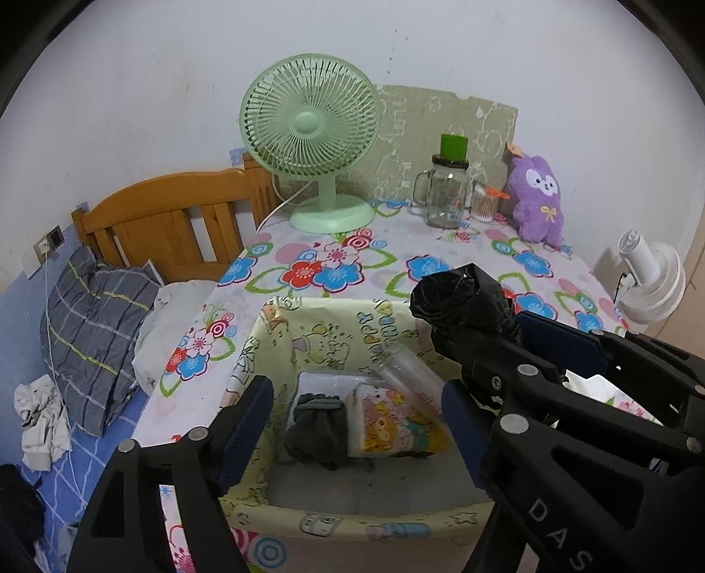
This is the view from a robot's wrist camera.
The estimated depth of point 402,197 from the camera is 24.1 in.
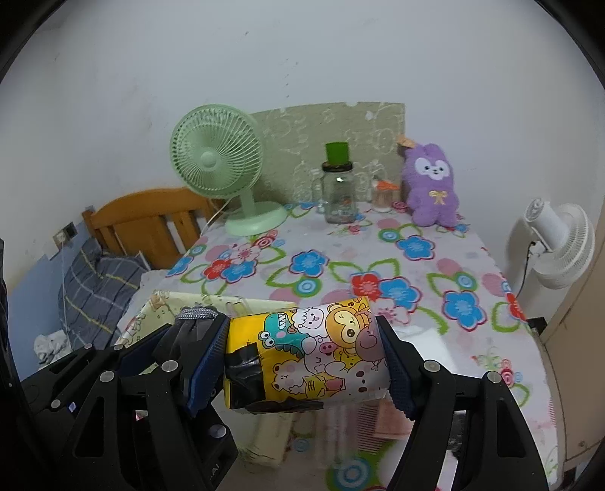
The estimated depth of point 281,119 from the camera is 21.6 in.
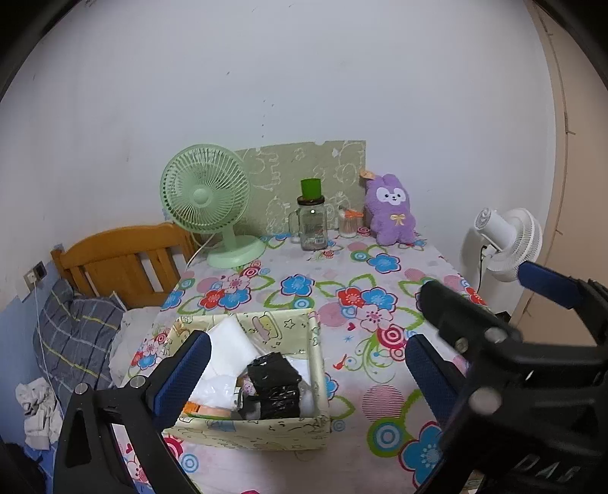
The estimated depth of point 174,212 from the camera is 19.0 in.
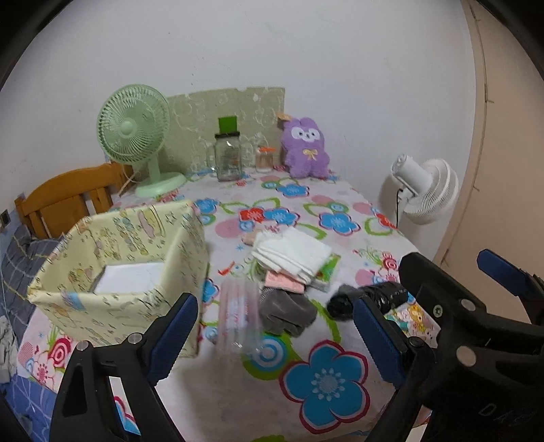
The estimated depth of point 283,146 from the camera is 24.3 in.
